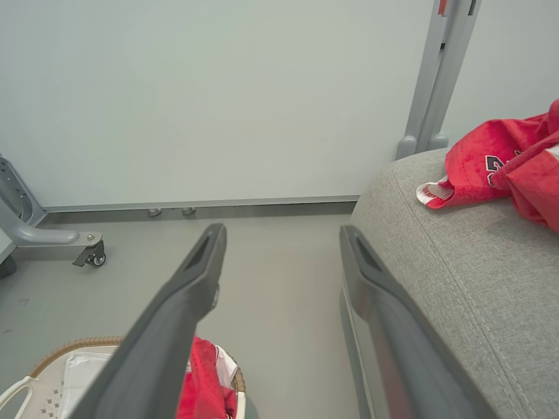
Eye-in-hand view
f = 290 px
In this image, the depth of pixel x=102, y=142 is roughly 24.6 inches.
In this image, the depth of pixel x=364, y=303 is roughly 3.2 inches.
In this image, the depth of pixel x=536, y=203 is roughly 8.1 inches.
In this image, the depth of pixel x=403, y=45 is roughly 20.2 inches.
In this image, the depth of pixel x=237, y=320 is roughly 21.9 inches.
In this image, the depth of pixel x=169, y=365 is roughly 2.5 inches.
